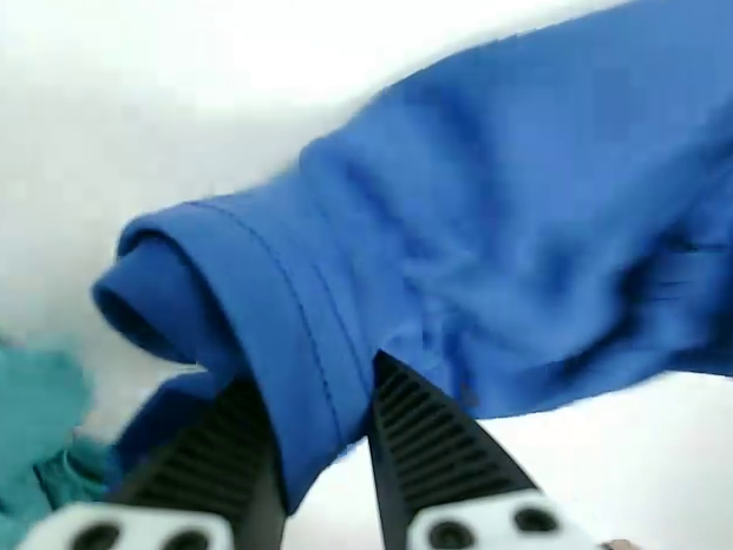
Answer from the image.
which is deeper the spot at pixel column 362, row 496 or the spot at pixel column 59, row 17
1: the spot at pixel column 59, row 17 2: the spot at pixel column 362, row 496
2
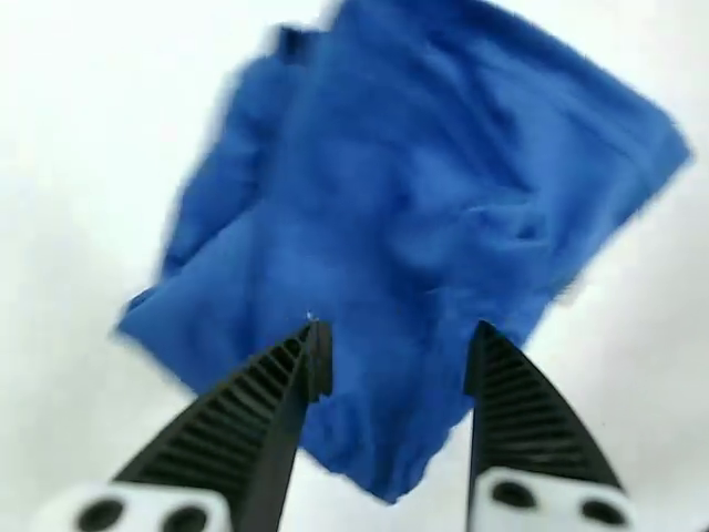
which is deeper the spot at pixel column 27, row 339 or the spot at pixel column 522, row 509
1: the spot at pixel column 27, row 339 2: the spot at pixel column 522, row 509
1
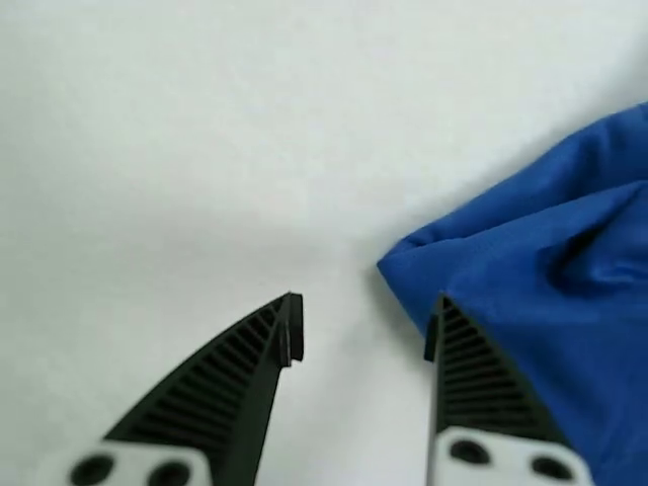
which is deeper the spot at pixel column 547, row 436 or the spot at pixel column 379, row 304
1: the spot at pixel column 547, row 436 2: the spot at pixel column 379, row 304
2
